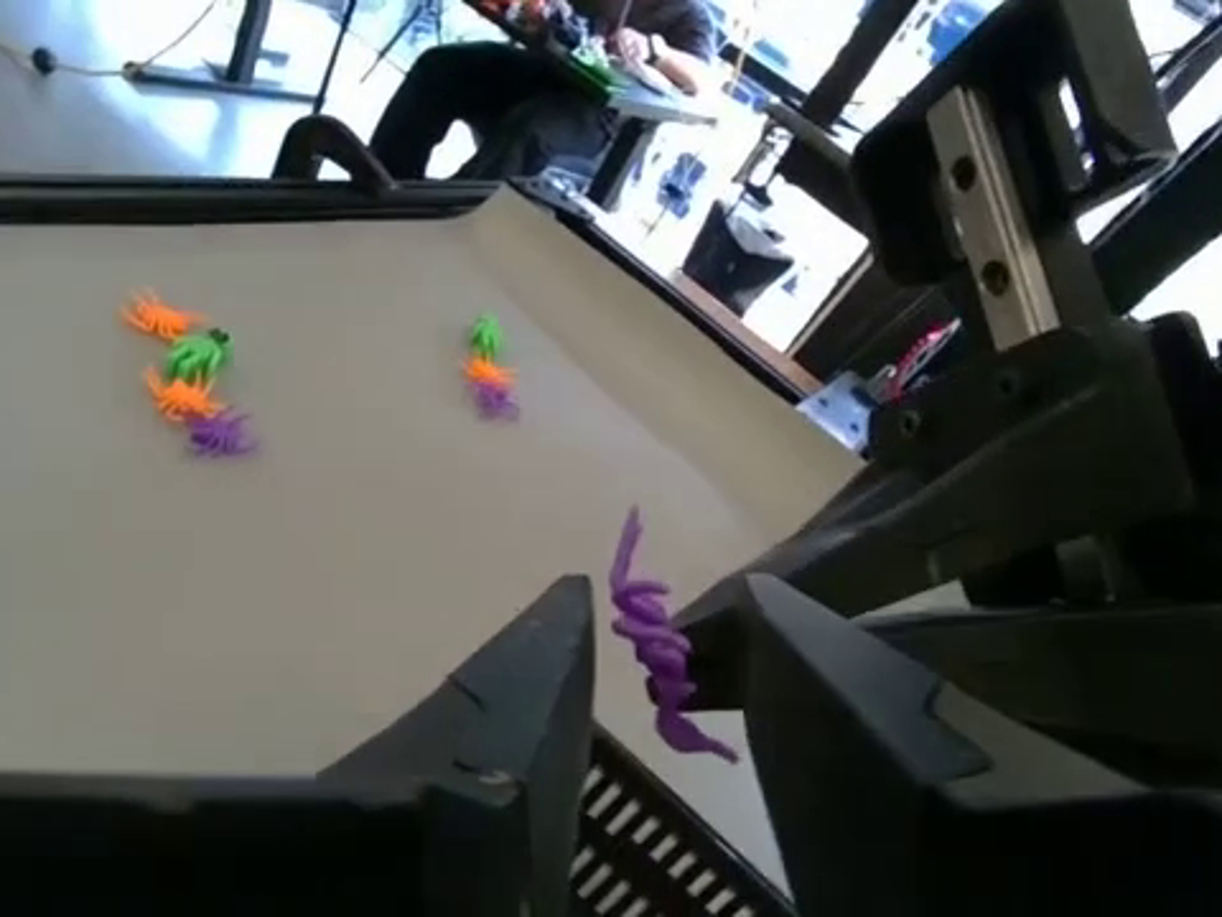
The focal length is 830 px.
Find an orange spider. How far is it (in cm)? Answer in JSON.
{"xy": [148, 314], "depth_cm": 37.1}
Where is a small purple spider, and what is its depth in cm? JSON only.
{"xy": [217, 434], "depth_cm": 34.1}
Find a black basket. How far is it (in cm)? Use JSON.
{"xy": [653, 867], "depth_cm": 24.4}
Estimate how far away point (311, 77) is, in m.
2.938
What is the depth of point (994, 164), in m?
0.148
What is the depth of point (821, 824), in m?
0.075
